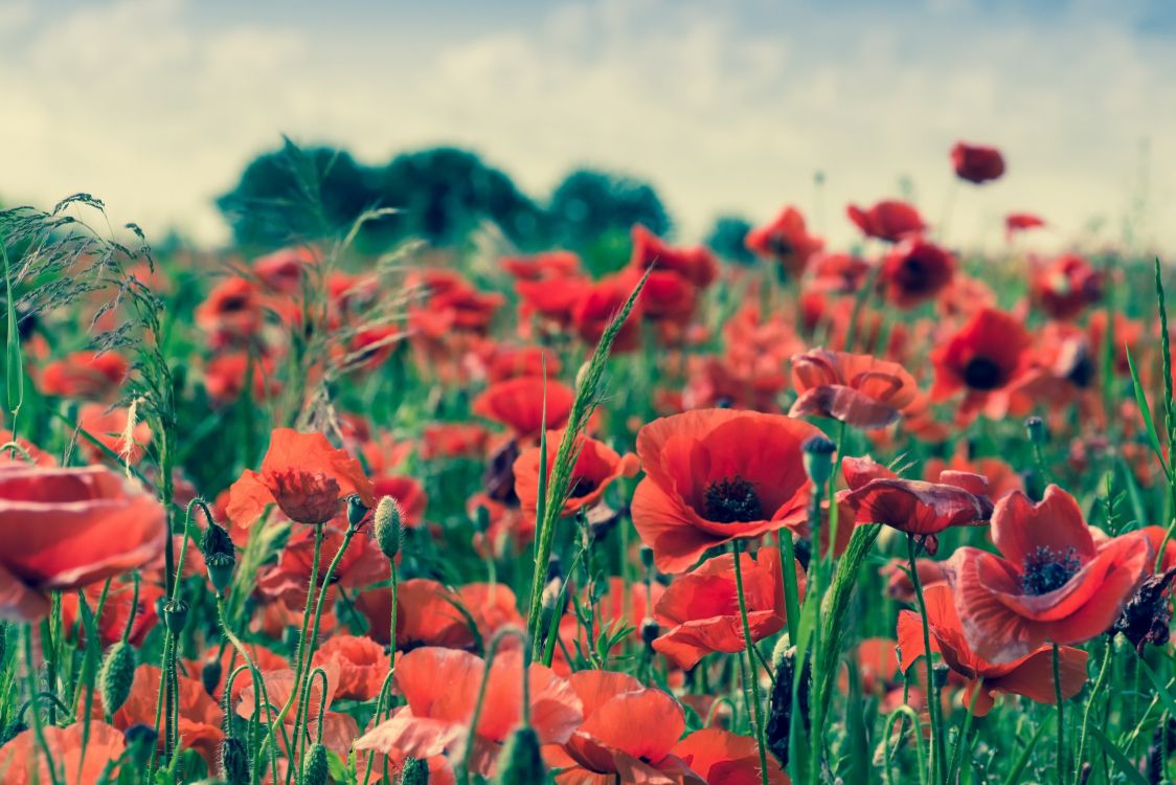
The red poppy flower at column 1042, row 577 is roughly 6.2 cm across.
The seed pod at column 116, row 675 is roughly 1.1 cm across.
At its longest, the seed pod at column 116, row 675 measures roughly 2.2 cm.
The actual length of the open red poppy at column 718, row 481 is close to 7.2 cm.
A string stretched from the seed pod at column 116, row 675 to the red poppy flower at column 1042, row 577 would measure 29.7 cm.
